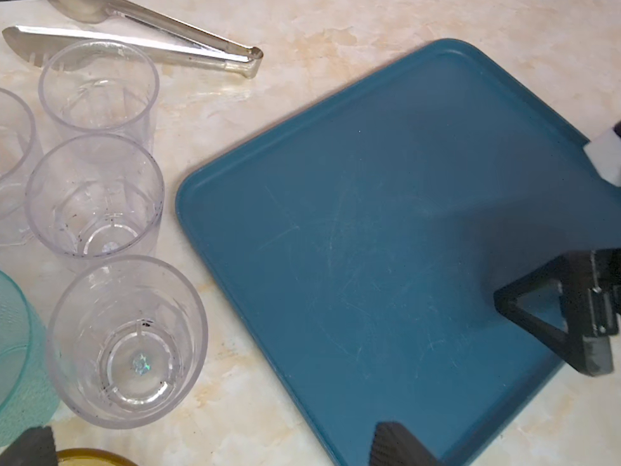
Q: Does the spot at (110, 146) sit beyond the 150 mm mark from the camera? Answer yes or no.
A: yes
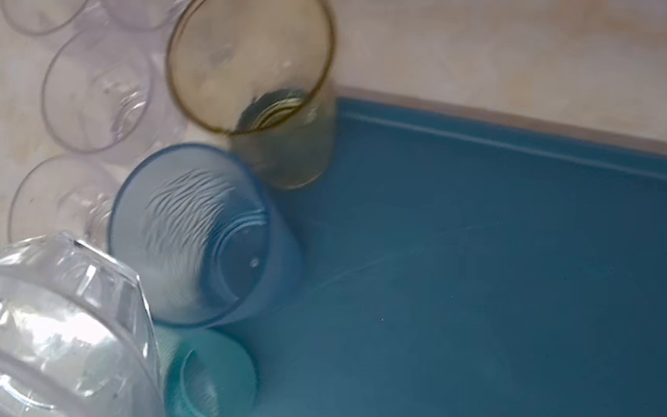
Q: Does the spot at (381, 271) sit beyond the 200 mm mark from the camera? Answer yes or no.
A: yes
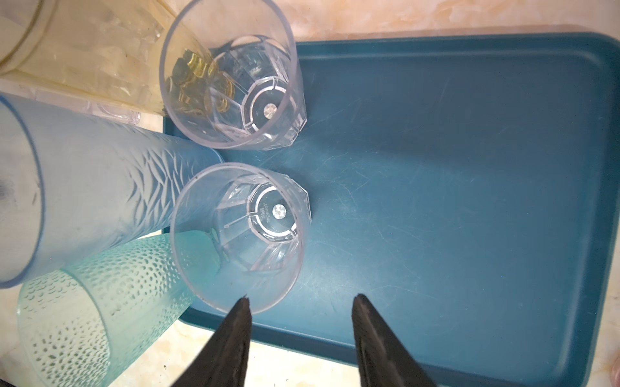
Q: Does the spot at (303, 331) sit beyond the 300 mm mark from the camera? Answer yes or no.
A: no
